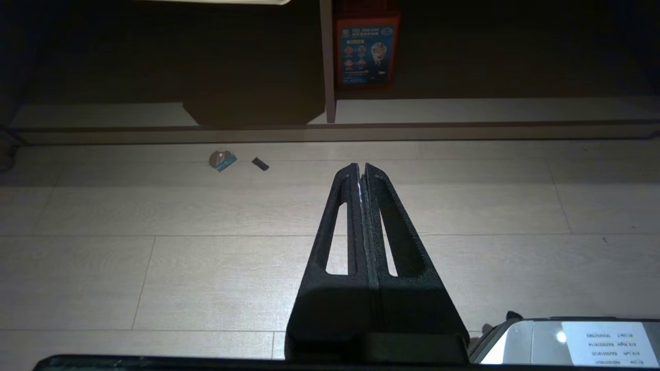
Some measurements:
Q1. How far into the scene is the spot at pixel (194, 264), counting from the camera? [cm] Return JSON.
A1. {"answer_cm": 72.0}

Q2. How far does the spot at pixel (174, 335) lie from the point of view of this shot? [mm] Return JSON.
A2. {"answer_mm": 656}

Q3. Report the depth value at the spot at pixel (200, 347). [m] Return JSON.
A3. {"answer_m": 0.644}

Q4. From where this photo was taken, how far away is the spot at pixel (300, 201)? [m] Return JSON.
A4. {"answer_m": 0.783}

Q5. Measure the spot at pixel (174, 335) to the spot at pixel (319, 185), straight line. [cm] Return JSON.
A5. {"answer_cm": 43.5}

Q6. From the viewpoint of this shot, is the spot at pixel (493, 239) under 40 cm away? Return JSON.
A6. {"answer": false}

